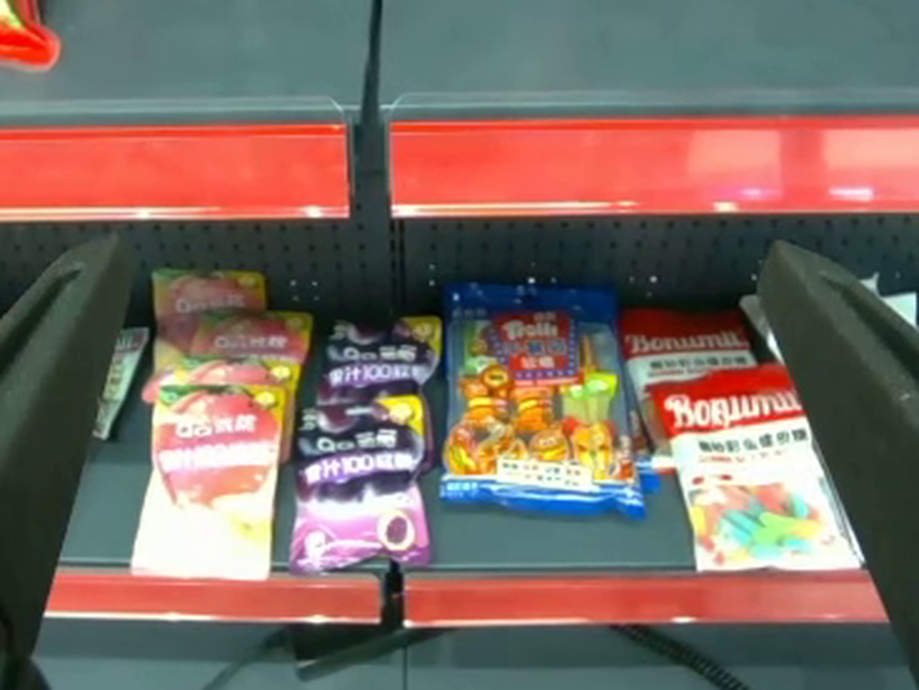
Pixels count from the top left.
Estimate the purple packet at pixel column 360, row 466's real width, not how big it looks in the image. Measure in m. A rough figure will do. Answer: 0.09 metres.
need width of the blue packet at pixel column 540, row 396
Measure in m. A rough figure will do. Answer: 0.15 metres.
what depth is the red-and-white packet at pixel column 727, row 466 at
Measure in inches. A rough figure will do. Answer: 26 inches.
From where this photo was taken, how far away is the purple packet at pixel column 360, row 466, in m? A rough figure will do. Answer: 0.67 metres.
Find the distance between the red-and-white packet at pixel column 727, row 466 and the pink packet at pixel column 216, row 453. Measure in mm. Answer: 410 millimetres.
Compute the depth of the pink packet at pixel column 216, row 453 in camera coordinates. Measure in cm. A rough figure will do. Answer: 67 centimetres.
